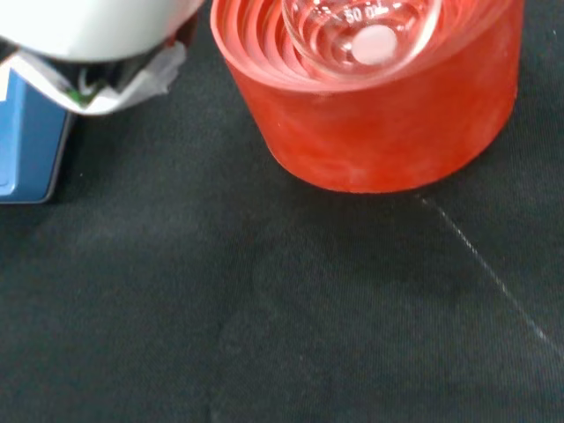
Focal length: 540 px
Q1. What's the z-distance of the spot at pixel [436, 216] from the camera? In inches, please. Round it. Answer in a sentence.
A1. The spot at pixel [436, 216] has a depth from the camera of 7 inches.

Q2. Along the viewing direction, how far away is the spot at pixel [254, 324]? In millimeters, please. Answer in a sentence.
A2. Looking through the camera, the spot at pixel [254, 324] is about 164 millimeters away.

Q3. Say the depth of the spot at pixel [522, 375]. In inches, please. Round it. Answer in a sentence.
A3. Along the camera's viewing axis, the spot at pixel [522, 375] is 5 inches out.

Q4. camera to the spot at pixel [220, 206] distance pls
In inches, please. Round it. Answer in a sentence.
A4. The spot at pixel [220, 206] is at a depth of 8 inches.

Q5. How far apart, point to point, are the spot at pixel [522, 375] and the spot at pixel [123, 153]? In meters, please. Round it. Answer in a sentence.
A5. In the real scene, the spot at pixel [522, 375] and the spot at pixel [123, 153] are separated by 0.16 meters, point to point.

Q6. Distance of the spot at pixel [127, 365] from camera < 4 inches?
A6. no

